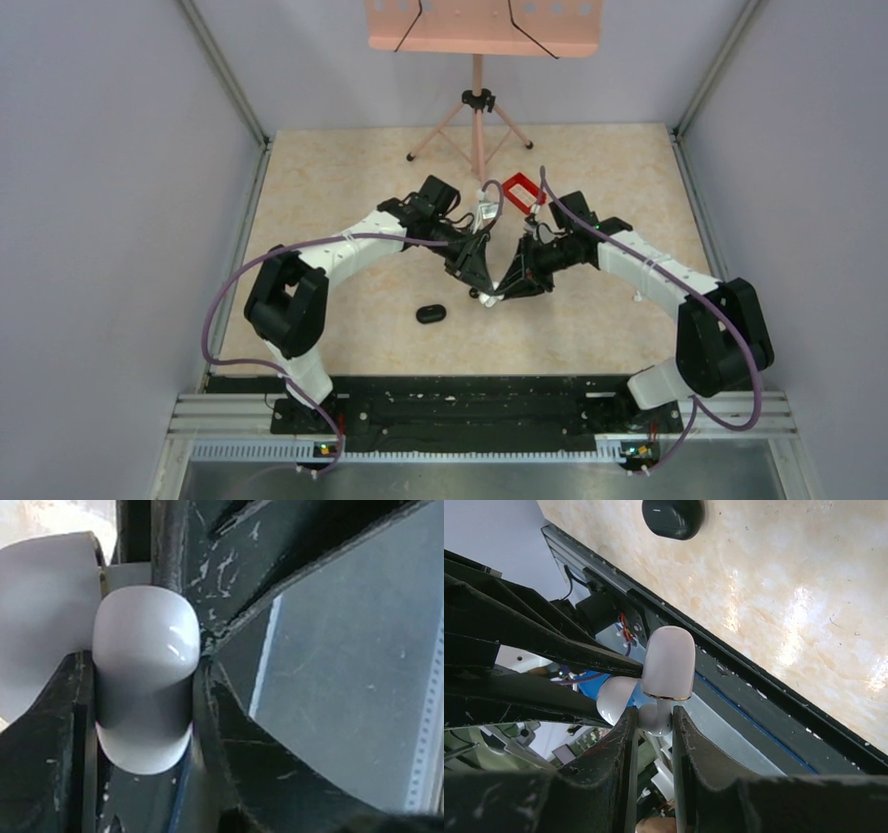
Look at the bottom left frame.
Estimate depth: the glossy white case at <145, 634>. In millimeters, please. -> 130
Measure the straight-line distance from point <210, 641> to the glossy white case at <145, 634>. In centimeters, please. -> 2.3
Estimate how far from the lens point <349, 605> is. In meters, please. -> 0.562
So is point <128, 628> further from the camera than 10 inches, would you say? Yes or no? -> No.
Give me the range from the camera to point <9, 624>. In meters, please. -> 0.140
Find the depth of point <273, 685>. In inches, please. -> 18.9
